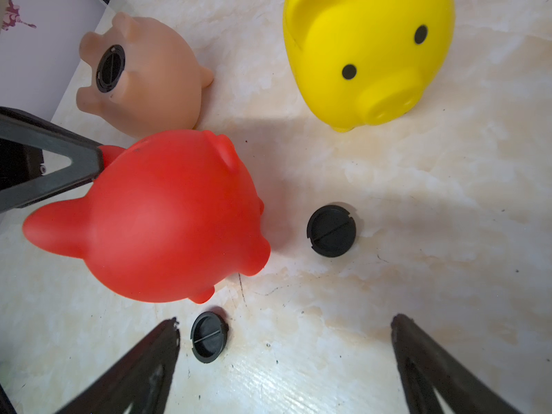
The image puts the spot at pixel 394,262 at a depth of 16 centimetres.
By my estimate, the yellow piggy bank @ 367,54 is 12 centimetres from the camera.
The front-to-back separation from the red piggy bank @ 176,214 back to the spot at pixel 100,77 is 10 centimetres.
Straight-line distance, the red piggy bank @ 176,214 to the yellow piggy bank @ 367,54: 13 centimetres.
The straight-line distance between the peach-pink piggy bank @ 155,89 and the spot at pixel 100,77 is 6 centimetres.
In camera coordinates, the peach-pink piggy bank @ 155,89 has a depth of 22 centimetres.
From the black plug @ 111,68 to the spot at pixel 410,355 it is 30 centimetres.
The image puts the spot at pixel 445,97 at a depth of 17 centimetres.
